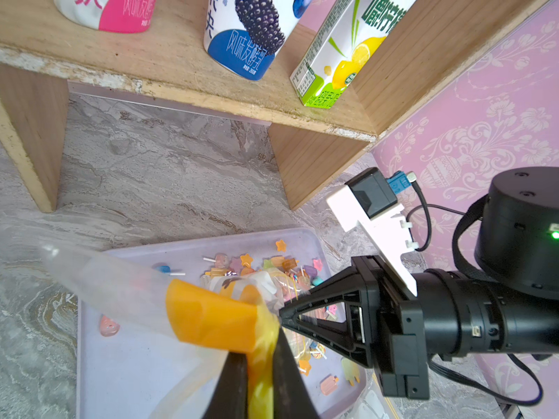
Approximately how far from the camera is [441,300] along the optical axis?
7.25 inches

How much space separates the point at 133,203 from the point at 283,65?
27.1 cm

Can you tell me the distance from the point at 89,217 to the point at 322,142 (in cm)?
36.5

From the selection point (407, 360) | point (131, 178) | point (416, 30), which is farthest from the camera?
point (131, 178)

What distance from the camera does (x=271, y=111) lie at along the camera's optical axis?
23.4 cm

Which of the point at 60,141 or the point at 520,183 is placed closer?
the point at 520,183

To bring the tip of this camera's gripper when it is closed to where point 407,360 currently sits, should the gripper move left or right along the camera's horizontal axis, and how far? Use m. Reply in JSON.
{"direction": "right", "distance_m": 0.090}

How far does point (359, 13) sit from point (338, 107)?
0.357 ft

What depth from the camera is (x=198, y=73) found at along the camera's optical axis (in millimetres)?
198

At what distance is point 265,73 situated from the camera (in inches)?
9.97

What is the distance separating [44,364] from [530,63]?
3.105 ft

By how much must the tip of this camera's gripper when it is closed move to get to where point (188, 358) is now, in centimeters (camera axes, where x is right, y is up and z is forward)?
(-10.5, -12.3, 18.9)

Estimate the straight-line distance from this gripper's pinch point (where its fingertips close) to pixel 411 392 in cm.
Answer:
13.2

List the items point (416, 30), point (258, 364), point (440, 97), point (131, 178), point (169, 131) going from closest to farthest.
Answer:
point (258, 364)
point (416, 30)
point (131, 178)
point (169, 131)
point (440, 97)

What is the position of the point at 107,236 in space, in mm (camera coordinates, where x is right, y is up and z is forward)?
(-229, -33, 293)

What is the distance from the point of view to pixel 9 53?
127mm

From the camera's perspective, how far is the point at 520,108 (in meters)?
0.564

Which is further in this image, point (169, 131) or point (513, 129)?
point (513, 129)

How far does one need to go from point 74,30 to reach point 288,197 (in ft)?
1.277

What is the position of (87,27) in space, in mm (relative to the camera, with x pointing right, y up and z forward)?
(-139, 124, 157)

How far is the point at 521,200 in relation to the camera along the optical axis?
152 mm

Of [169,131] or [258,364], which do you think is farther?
[169,131]

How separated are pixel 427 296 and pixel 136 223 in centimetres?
34.3

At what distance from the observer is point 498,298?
7.13 inches

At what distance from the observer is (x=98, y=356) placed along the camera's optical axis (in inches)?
9.47

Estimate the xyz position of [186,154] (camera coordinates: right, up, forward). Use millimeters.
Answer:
(-170, 94, 412)

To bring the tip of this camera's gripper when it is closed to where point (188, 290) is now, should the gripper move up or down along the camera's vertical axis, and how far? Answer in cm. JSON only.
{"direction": "up", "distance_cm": 2.2}
